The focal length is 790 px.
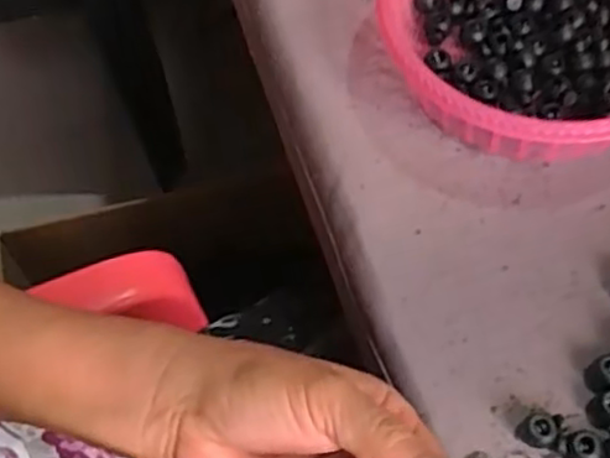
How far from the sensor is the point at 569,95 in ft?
1.414

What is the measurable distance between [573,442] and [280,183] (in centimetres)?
55.9

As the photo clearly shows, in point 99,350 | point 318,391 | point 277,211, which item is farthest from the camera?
point 277,211

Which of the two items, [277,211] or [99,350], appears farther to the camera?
[277,211]

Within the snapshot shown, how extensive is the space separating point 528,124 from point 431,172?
6.4cm

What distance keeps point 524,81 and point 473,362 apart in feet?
0.528

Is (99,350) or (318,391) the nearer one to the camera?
(318,391)

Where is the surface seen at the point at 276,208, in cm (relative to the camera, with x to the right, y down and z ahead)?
(-3.0, -1.9, 87.0)

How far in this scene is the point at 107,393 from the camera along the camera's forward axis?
310 mm

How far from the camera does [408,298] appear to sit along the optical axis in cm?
38.7

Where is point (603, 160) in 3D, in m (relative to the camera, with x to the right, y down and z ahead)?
(0.157, -0.035, 0.424)

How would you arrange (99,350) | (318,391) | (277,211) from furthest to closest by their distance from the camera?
(277,211)
(99,350)
(318,391)

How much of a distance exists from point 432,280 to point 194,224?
0.522 m

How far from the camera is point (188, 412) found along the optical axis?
29.7 centimetres

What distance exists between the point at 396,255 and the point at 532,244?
6.9 centimetres

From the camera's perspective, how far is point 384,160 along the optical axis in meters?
0.431

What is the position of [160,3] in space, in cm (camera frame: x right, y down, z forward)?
(-17.7, -27.2, 104.2)

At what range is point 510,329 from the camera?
376 mm

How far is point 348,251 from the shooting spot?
0.412 metres

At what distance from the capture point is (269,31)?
500mm

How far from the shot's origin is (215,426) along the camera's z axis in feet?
0.954
